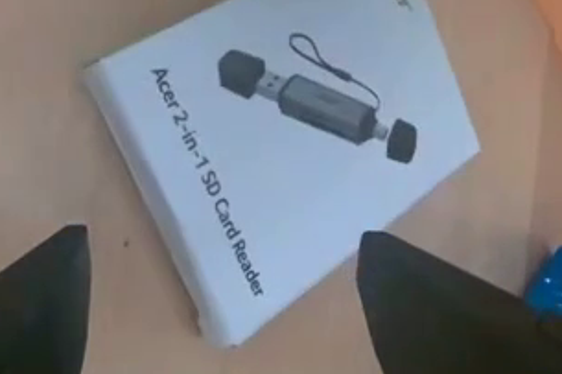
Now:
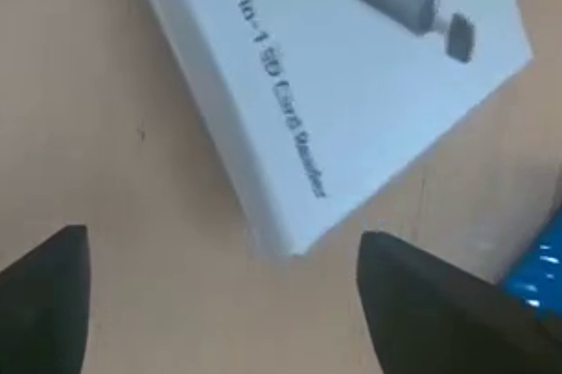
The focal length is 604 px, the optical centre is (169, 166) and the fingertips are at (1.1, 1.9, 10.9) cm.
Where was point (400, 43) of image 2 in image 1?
[339, 152]
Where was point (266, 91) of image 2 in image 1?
[207, 208]
